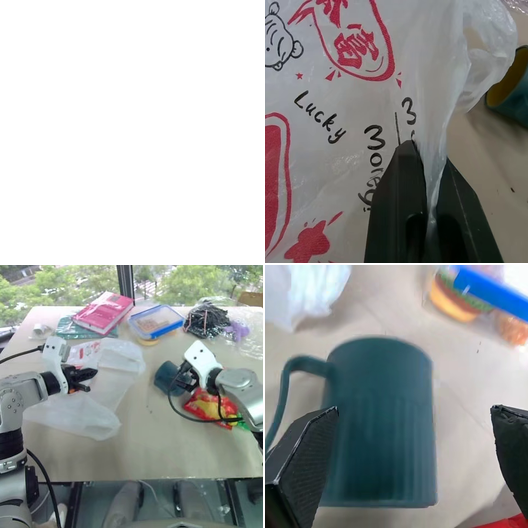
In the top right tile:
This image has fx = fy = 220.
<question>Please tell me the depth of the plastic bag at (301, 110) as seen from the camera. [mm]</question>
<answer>154mm.</answer>
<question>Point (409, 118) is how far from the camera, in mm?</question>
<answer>102mm.</answer>
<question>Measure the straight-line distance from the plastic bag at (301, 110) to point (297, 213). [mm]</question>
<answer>70mm.</answer>
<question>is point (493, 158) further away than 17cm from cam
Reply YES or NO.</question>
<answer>YES.</answer>
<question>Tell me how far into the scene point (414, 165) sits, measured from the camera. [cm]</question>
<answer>7.2cm.</answer>
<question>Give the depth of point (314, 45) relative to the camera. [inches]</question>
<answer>6.5in.</answer>
